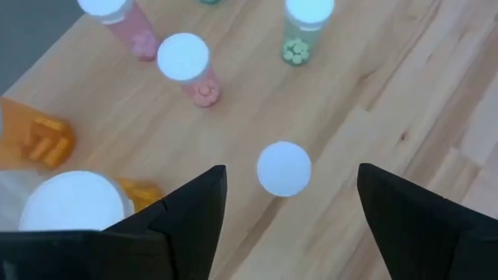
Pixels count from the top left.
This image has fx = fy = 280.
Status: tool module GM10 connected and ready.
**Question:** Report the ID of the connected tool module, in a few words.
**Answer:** GM10

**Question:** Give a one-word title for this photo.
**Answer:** Bottles

**Question:** gripper to the large orange bottle seen at (72,199) move?? left right up down fwd back
I need it in mm. A rough figure will do. Use signs: + is right and down and forward.
**Answer:** (-95, 15, 5)

**Question:** Determine if the pale green bottle seen at (308,3) is positioned left of the end effector.
**Answer:** No

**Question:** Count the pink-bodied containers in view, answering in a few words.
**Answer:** Two

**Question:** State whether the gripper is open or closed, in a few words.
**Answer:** It is open

